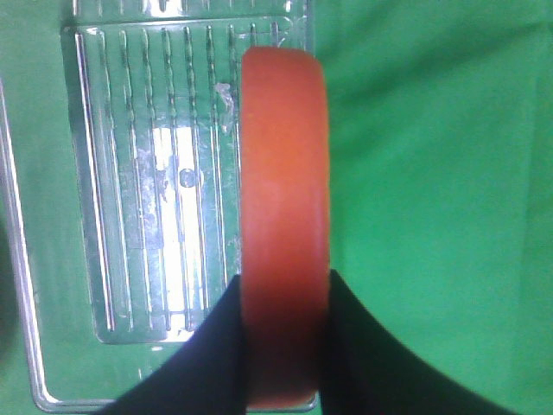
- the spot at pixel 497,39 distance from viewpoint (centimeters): 21.6
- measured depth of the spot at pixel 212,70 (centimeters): 22.3
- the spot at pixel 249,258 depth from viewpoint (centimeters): 8.7
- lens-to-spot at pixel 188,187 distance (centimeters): 23.3
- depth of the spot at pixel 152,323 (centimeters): 24.7
